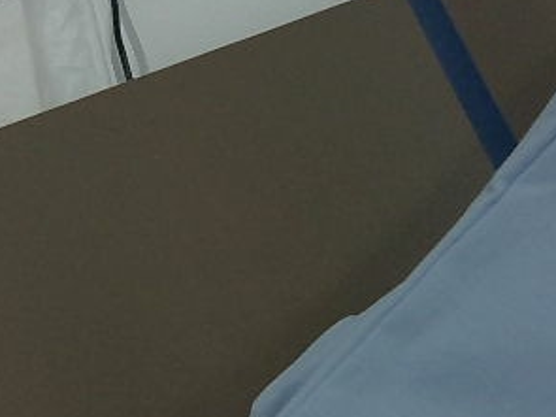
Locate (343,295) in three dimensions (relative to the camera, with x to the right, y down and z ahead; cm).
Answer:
(2.1, 2.7, 27.8)

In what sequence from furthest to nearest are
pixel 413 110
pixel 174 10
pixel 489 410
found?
pixel 174 10 > pixel 413 110 > pixel 489 410

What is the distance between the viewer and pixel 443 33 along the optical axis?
31.3 cm

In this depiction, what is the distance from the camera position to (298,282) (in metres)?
0.282

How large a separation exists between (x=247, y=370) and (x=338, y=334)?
3.0 centimetres

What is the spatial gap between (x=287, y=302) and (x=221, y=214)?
40mm

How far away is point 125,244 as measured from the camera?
29.7 centimetres

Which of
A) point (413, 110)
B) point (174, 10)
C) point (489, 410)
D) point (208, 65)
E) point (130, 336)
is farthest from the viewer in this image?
point (174, 10)

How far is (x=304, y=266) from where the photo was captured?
0.284m

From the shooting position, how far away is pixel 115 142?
315mm

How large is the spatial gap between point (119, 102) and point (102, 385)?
10.6 cm

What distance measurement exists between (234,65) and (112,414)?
132mm

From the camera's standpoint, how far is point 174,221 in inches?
11.74

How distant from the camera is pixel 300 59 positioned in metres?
0.318

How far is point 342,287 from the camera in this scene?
0.279m

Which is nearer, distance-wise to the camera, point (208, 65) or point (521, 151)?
point (521, 151)

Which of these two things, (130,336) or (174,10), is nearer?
(130,336)

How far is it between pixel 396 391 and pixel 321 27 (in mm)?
136

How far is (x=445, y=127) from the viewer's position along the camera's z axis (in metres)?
0.298

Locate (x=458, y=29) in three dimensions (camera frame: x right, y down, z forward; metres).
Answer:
(0.063, -0.063, 0.313)

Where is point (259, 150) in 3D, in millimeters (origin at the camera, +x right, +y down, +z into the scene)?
(-7, -20, 305)

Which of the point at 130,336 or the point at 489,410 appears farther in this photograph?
the point at 130,336

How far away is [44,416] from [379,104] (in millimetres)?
153
